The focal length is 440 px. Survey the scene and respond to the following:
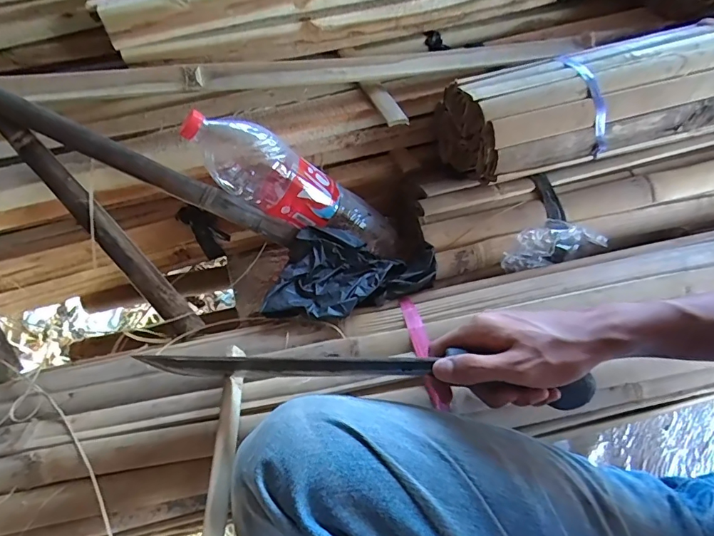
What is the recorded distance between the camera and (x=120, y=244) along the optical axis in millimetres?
506

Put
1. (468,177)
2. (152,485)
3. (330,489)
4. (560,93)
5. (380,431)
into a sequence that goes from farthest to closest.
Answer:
(468,177)
(560,93)
(152,485)
(380,431)
(330,489)

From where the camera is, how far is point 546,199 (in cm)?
57.2

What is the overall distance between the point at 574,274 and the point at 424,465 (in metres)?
0.30

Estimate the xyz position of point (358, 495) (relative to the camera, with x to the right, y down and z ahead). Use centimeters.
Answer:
(0.1, 15.5, 30.1)

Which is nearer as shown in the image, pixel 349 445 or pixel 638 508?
pixel 349 445

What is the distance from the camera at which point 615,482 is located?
0.38 meters

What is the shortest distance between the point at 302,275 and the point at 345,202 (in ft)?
0.41

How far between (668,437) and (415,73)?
21.68 inches

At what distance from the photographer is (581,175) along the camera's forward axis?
58.3 centimetres

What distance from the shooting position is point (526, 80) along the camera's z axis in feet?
1.71

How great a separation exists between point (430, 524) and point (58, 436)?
0.35 m

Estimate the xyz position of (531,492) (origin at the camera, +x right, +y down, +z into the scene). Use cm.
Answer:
(13.3, 17.1, 33.7)

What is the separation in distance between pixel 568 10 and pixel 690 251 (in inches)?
17.15

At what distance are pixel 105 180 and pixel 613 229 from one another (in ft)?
2.06

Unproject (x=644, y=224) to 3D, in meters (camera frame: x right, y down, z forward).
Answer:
(0.375, -0.057, 0.579)

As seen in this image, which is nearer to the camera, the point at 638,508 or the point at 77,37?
the point at 638,508

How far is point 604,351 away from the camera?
0.34 metres

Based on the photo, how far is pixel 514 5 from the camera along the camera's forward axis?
0.68m

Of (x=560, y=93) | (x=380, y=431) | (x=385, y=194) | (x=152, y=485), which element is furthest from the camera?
(x=385, y=194)

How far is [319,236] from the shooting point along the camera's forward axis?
1.771 feet

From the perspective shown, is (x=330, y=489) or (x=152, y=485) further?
(x=152, y=485)

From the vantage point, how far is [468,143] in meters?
0.56
